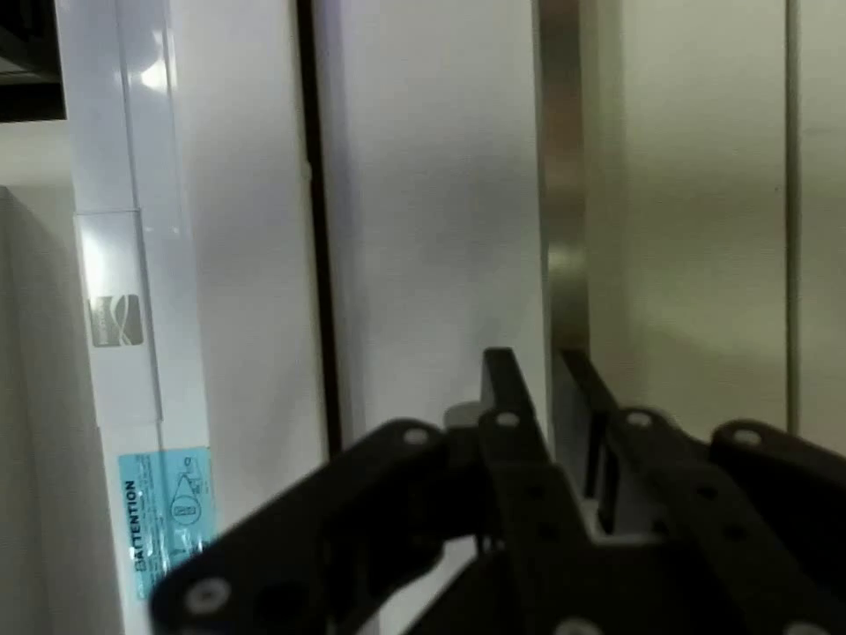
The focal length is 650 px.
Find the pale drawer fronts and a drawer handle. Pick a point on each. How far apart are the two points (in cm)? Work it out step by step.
Pale drawer fronts: pixel (690, 212), depth ≈ 20.9 cm
Drawer handle: pixel (561, 220), depth ≈ 19.9 cm
Difference in the image plane ≈ 4.4 cm
Depth difference = 20.9 - 19.9 = 1.0 cm
Straight-line distance = √(difference in the image plane² + depth difference²) = √(4.4² + 1.0²) = 4.5 cm
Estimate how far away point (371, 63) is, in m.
0.21
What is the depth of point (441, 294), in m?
0.21
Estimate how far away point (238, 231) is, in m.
0.20
